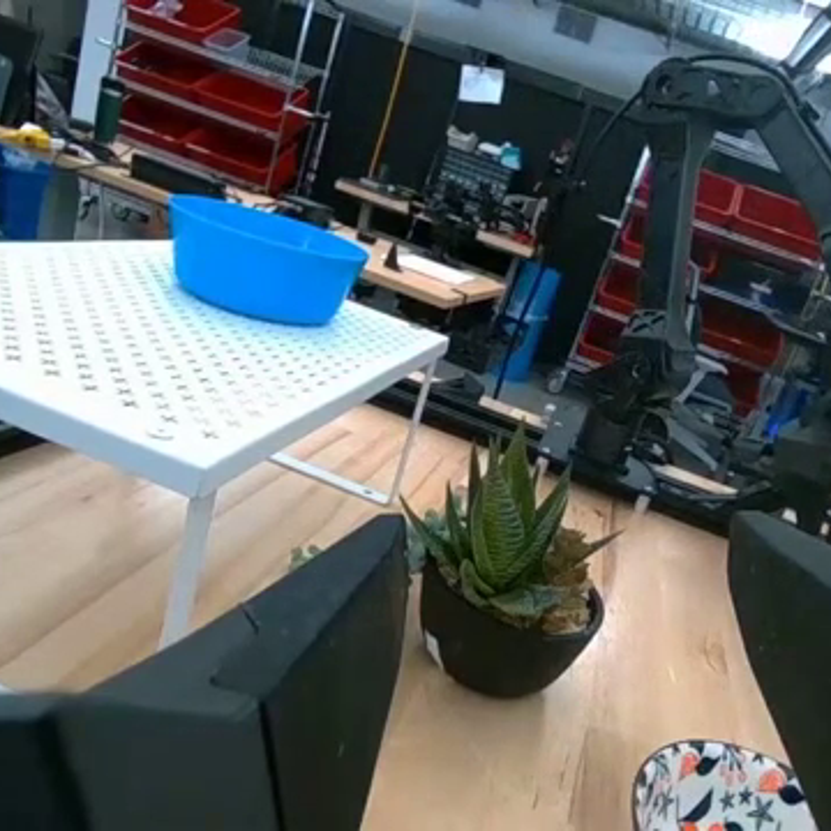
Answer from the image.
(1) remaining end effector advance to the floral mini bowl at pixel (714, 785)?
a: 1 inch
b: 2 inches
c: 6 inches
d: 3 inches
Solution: c: 6 inches
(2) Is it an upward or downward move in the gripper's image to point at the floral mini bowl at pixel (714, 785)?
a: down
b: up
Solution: a: down
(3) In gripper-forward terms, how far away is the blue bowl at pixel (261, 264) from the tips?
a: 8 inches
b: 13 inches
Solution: b: 13 inches
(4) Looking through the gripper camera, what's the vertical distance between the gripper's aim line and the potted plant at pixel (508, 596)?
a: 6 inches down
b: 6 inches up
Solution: a: 6 inches down
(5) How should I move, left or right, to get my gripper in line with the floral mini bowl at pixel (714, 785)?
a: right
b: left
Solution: a: right
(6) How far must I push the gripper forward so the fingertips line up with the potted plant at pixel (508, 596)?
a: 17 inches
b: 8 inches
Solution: b: 8 inches
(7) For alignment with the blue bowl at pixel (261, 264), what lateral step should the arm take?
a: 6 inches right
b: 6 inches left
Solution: b: 6 inches left
